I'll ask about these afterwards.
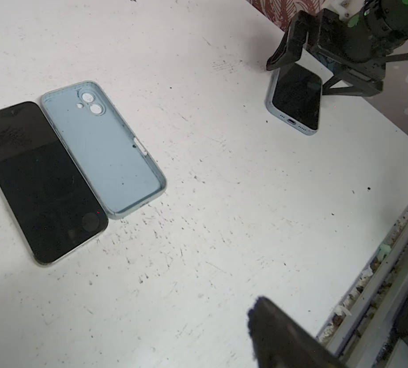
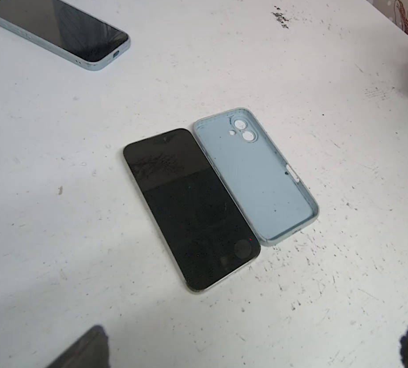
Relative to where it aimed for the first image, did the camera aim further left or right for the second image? Left
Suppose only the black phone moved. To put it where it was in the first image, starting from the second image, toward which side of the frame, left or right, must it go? Left
